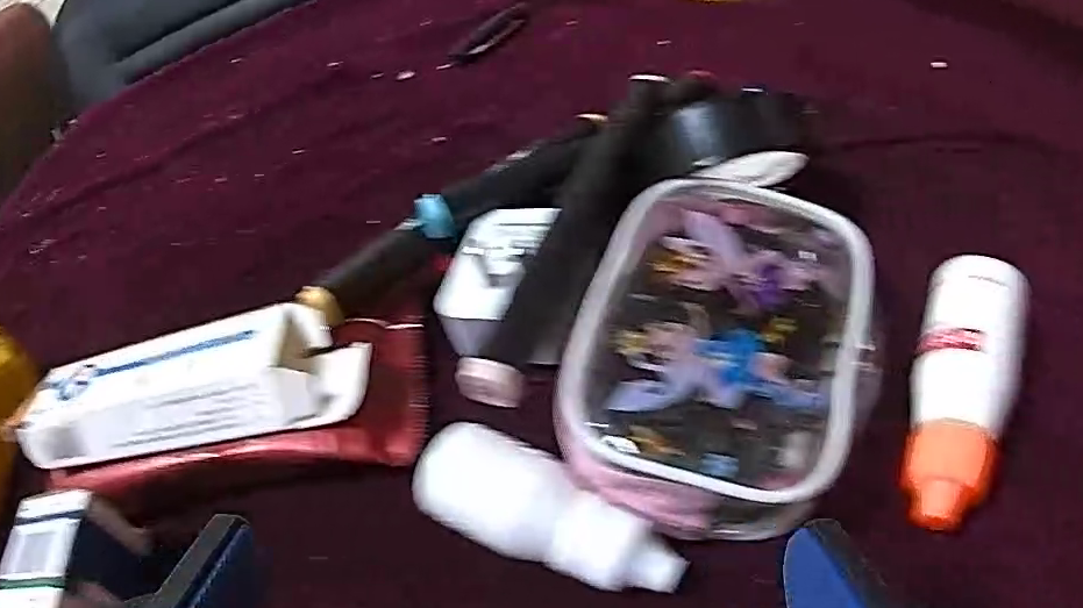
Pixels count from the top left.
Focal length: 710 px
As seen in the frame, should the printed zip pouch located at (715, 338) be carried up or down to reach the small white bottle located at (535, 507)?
down
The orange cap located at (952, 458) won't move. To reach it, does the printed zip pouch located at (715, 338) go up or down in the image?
down
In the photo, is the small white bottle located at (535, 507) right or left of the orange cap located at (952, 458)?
left
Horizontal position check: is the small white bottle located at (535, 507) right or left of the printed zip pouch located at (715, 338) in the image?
left
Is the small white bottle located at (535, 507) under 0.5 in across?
no
